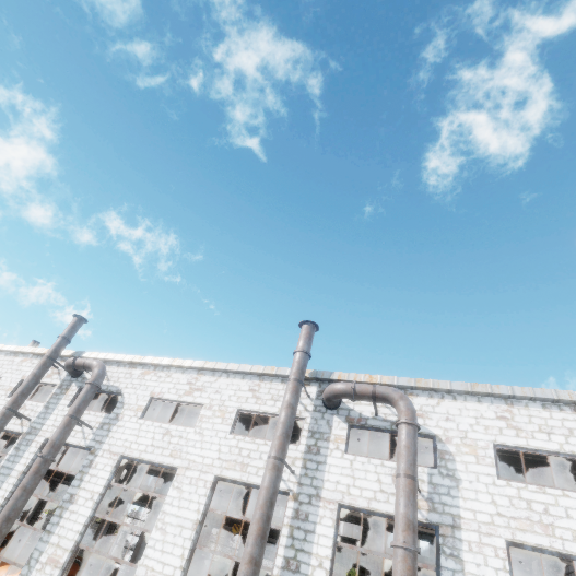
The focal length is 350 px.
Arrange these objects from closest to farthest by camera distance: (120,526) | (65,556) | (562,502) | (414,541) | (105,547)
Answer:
1. (414,541)
2. (562,502)
3. (65,556)
4. (105,547)
5. (120,526)

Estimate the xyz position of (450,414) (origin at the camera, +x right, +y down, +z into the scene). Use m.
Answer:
(5.48, 4.33, 11.88)

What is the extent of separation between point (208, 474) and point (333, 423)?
4938 mm

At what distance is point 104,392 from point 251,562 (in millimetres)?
11062

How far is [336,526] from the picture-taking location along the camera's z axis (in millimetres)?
10664

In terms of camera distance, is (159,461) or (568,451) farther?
(159,461)

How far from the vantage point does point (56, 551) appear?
479 inches

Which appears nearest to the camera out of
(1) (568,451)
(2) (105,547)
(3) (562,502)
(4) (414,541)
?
(4) (414,541)

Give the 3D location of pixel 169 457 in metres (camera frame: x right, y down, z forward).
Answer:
(-4.61, 6.65, 13.48)

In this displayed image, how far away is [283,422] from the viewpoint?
11908mm

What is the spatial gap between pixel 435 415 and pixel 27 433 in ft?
58.9

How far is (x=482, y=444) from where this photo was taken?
435 inches

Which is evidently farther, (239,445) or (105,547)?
(105,547)

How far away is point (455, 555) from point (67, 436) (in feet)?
47.7

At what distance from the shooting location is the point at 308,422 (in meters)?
13.0

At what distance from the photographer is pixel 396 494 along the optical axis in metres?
9.76

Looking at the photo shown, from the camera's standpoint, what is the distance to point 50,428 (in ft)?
52.5

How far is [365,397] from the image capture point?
11902mm

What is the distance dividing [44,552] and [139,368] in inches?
291

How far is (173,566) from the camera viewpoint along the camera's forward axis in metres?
10.9

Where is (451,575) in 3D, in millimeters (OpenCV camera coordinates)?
(4263, 7535, 9151)

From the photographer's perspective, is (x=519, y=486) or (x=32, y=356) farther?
(x=32, y=356)

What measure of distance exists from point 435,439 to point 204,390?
9245 mm
